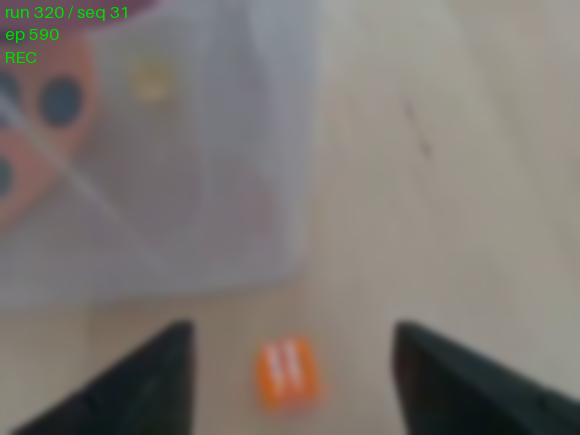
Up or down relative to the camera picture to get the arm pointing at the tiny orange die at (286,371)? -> In the camera picture, the jaws need to travel toward the tiny orange die at (286,371) by going down.
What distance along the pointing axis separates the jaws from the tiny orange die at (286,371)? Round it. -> The approach depth from the fingertips to the tiny orange die at (286,371) is about 0.03 metres.
